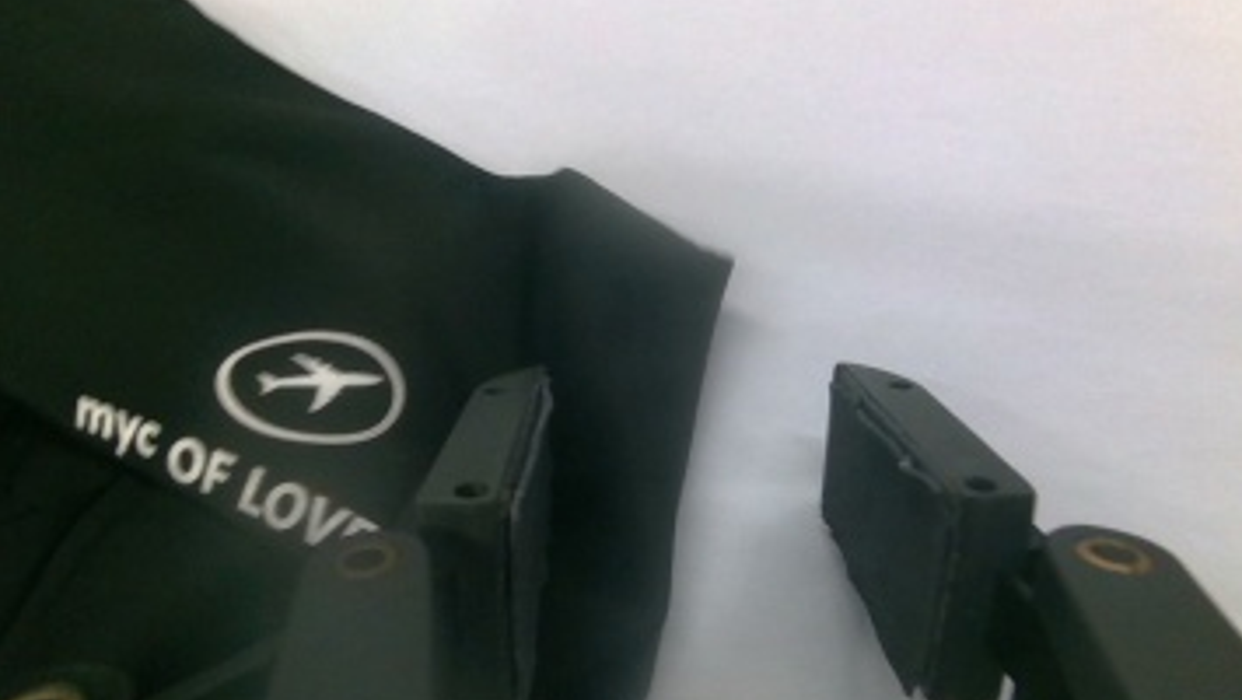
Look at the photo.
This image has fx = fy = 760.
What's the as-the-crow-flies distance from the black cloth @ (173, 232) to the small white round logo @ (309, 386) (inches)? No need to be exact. 2 inches
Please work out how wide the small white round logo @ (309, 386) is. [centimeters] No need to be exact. 3 centimeters
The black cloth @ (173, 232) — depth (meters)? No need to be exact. 0.15 meters
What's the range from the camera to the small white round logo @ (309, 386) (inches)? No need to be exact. 5 inches
